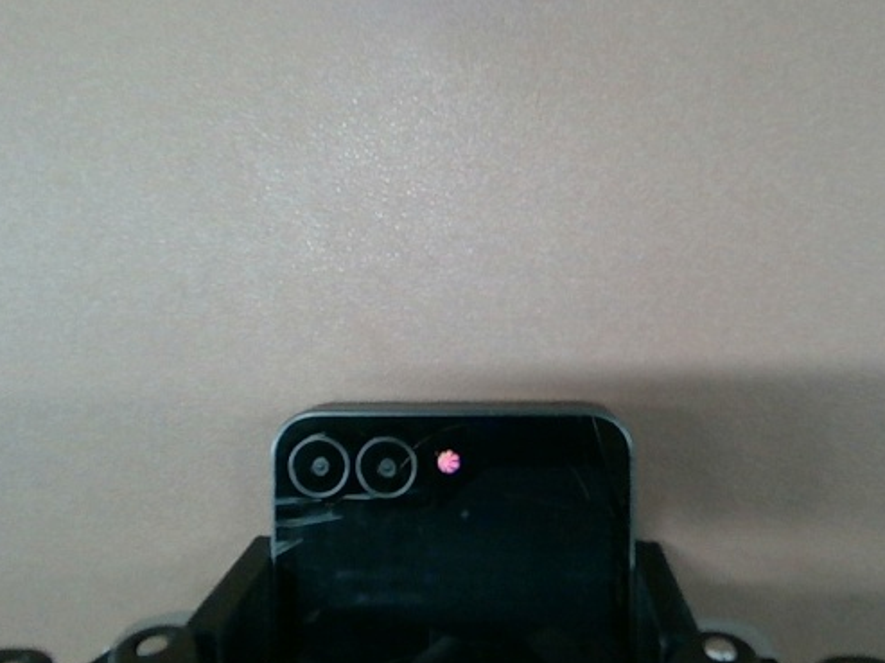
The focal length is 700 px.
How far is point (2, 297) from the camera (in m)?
0.163
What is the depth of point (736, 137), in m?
0.150
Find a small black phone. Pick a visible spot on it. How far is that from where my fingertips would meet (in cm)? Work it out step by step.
Where the fingertips would meet: pixel (463, 568), depth: about 16.4 cm
Small black phone: pixel (455, 545), depth: about 14.1 cm
Forward = object depth - fingertip depth = 14.1 - 16.4 = -2.3 cm
Right of the fingertips: about 0.0 cm
Down from the fingertips: about -1.3 cm
Straight-line distance = sqrt(forward^2 + right^2 + down^2) = sqrt((-2.3)^2 + 0.0^2 + (-1.3)^2) = 2.6 cm
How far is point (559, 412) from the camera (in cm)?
14.2
